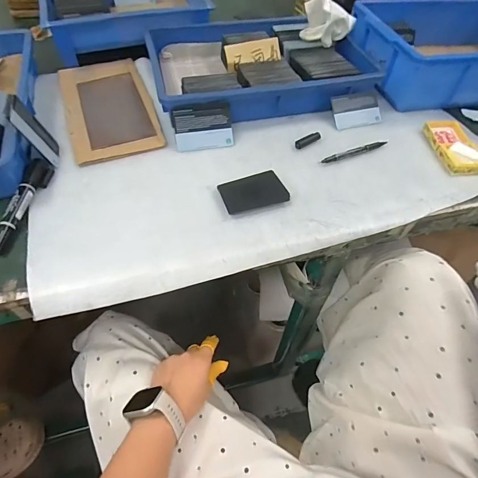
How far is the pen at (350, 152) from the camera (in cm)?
53.0
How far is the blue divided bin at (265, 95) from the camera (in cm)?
60.9
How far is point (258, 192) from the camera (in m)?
0.469
